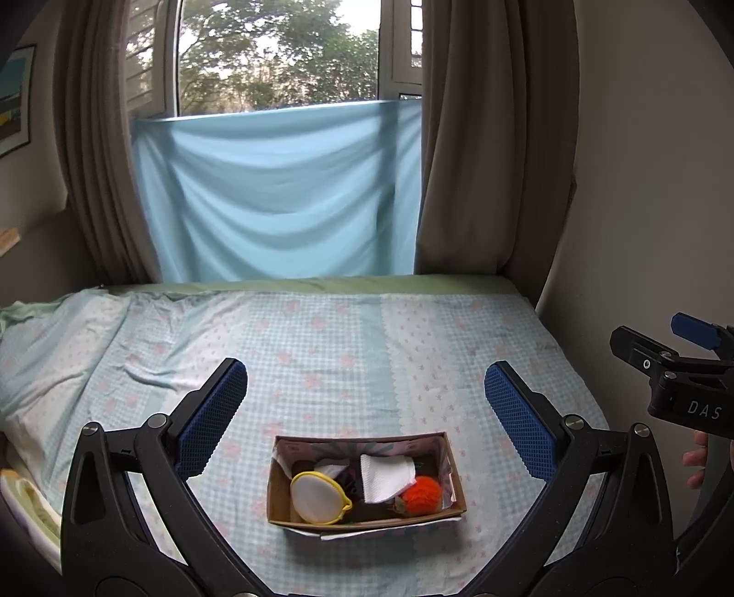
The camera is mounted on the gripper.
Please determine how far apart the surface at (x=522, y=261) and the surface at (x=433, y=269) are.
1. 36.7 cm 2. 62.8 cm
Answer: 1.
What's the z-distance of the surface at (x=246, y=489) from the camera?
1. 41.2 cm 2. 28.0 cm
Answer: 1.
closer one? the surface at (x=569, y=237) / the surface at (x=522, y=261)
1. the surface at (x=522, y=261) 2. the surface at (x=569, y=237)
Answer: 2.
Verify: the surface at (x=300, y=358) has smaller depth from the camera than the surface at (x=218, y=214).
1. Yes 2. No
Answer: 1.
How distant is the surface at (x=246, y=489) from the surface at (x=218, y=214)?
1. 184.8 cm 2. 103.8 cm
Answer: 2.
